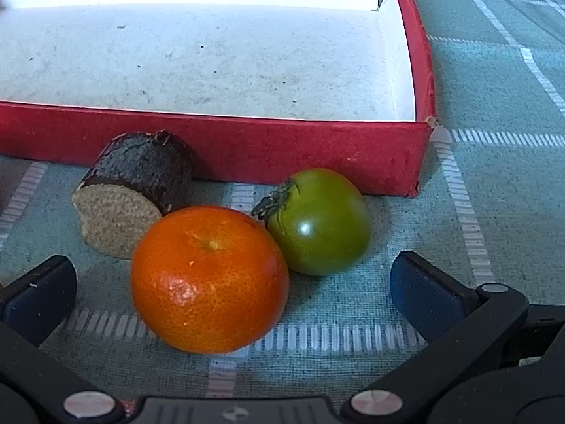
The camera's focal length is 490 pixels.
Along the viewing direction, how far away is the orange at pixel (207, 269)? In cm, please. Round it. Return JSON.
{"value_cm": 12}
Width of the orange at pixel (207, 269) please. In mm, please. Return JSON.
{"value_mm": 43}
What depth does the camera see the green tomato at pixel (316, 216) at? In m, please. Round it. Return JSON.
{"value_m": 0.14}
